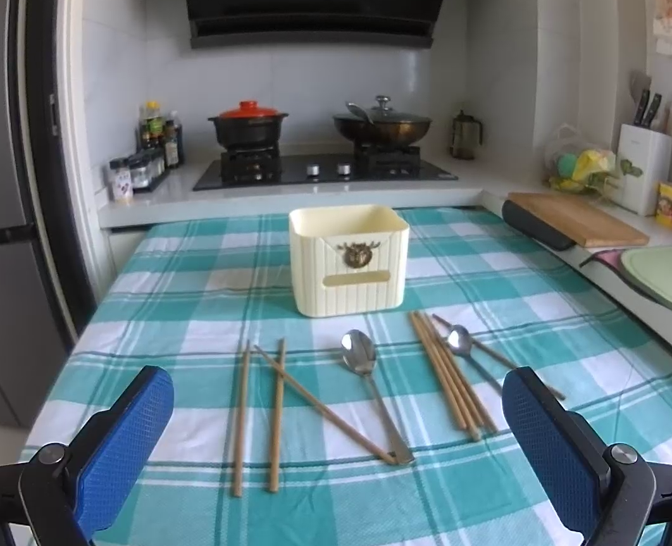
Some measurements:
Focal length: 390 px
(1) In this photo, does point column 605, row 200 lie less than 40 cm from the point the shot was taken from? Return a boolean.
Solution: false
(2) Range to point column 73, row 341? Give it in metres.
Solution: Its depth is about 0.912 m.
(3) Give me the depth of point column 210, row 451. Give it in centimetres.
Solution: Its depth is about 33.5 cm.
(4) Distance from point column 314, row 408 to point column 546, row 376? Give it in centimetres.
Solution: roughly 28.3 cm
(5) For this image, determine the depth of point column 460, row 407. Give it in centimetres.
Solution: I'd estimate 38.4 cm.
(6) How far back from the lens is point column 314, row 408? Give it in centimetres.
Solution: The depth is 39.5 cm.
